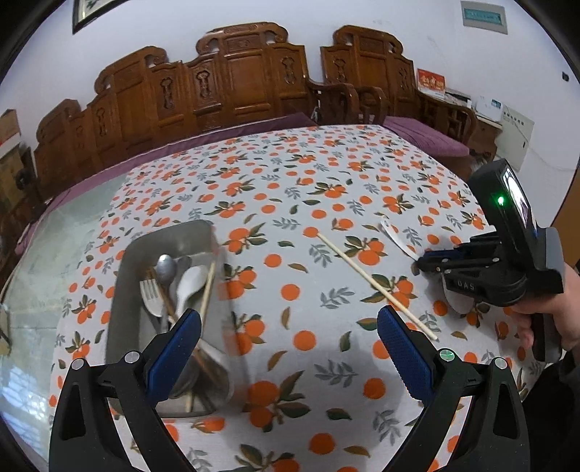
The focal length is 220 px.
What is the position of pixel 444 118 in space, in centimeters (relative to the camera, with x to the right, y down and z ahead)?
(95.9, -79.9, 96.1)

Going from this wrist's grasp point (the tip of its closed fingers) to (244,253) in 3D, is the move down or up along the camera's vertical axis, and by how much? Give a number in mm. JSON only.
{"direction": "up", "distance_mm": 27}

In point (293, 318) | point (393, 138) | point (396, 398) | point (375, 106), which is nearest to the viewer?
point (396, 398)

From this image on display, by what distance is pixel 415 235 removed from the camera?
0.930ft

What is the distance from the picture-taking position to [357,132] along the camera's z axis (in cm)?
58.9

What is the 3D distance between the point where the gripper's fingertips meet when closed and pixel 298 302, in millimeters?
100

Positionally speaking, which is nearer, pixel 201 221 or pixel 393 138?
pixel 201 221

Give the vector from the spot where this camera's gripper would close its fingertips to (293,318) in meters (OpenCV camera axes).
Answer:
(0.004, 0.036, 0.084)

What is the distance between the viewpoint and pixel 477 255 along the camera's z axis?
0.184 m

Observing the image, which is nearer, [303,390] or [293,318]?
[303,390]

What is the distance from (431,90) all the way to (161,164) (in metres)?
1.774

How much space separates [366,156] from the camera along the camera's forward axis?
0.466m

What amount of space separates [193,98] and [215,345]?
1.284 metres

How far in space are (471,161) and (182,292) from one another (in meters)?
1.411

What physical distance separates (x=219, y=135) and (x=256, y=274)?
3.206ft

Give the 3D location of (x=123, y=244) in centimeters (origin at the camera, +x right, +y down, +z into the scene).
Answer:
(-28.7, -0.4, 30.6)

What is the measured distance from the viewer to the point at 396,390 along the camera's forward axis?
0.503 ft

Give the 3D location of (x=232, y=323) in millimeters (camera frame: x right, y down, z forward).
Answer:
(-56, 76, 207)

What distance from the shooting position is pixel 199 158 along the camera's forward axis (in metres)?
0.517

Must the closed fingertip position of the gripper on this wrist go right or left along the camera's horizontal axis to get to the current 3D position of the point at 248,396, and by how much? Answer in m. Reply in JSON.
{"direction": "left", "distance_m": 0.036}

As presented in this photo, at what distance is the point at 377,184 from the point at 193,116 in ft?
3.696

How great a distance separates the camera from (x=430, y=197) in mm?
347

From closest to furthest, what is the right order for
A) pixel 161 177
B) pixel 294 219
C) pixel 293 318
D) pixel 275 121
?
pixel 293 318
pixel 294 219
pixel 161 177
pixel 275 121

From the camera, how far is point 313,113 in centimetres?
102.1

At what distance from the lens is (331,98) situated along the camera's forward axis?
2.627 feet

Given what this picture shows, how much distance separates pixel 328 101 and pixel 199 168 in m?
0.716

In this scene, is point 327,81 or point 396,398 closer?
point 396,398
